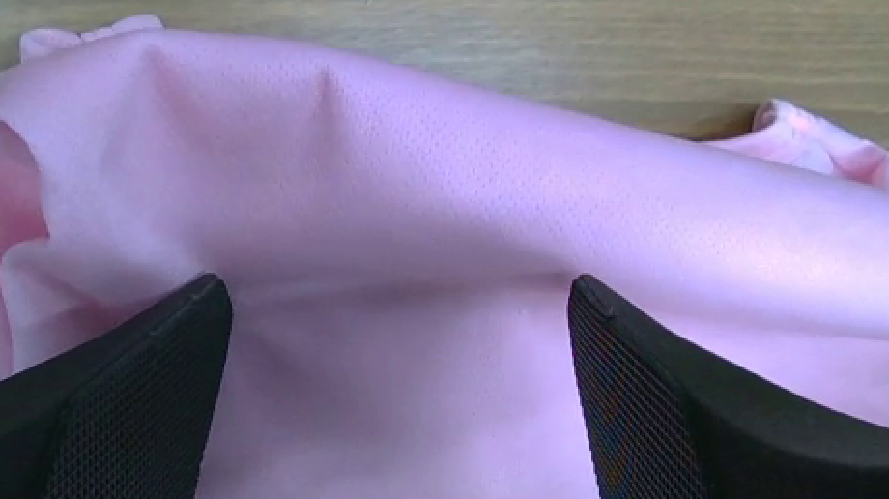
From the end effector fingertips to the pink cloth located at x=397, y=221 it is 1.8 centimeters.
